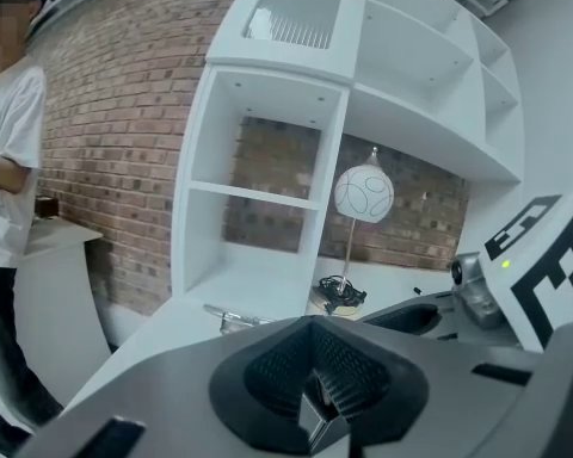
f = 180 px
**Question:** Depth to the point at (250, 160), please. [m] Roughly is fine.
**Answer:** 0.61

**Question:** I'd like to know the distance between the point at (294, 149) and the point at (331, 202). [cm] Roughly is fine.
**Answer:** 23

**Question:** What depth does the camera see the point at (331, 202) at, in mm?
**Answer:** 633

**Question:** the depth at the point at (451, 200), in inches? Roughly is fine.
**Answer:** 24

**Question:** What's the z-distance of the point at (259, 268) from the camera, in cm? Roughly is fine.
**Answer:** 58

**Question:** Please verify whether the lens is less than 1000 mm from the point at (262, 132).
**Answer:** Yes

